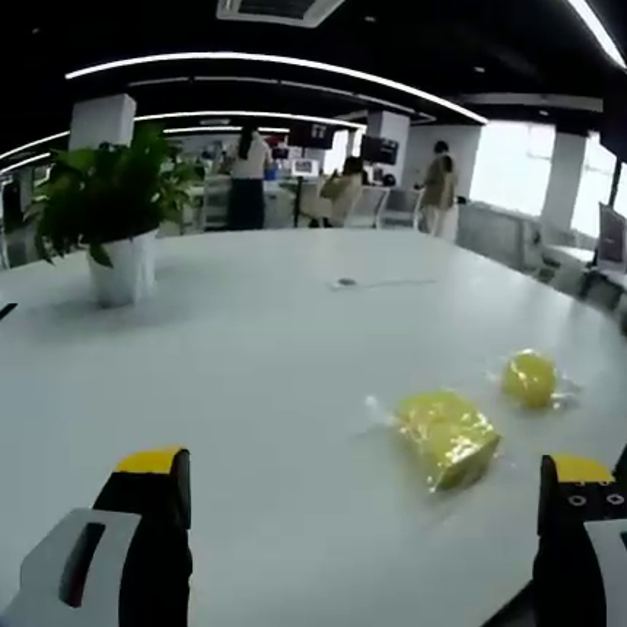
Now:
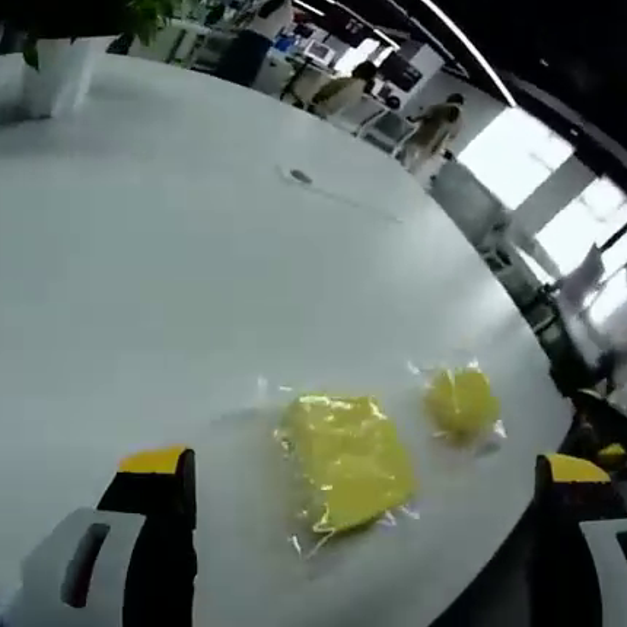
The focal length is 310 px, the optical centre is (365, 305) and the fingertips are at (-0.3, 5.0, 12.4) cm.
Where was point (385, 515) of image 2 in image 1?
[490, 468]
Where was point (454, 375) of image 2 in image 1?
[514, 363]
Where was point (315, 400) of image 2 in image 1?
[414, 398]
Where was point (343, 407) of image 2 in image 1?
[433, 398]
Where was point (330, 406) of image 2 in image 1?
[426, 400]
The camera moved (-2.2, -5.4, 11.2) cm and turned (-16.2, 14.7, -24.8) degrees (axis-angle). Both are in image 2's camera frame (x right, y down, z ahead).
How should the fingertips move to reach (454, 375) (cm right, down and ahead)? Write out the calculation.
Same point in image 1: (514, 363)
Lens distortion: too large to triangulate
Estimated depth ≈ 31.3 cm
Right of the camera ≈ 9.4 cm
Down from the camera ≈ 7.4 cm
Offset = (right, down, depth) - fingertips = (9.4, 7.4, 31.3) - (-0.3, 5.0, 12.4) = (9.7, 2.4, 18.9) cm
Would closing now pinch that exact spot? no
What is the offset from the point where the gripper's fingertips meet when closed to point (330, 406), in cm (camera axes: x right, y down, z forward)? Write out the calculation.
Same point in image 1: (426, 400)
Lens distortion: small
Without the rotation = (426, 400) rotated by (16.2, -14.7, 24.8) degrees = (322, 311)
Shift in y = 311 - 406 = -95 px
Pixels from centre = 311 - 305 = 6 px
Depth = (focal length × move down - pixels from centre × move ahead) / shift = (310 × (-5.4) - 6 × 11.2) / (-95) = (-1674 - 67.2) / (-95) = -1741.2 / (-95) = 18.3 cm
Right of the camera ≈ -2.2 cm
Down from the camera ≈ 6.2 cm
Offset = (right, down, depth) - fingertips = (-2.2, 6.2, 18.3) - (-0.3, 5.0, 12.4) = (-1.9, 1.2, 5.9) cm
Would closing now pinch that exact spot? no
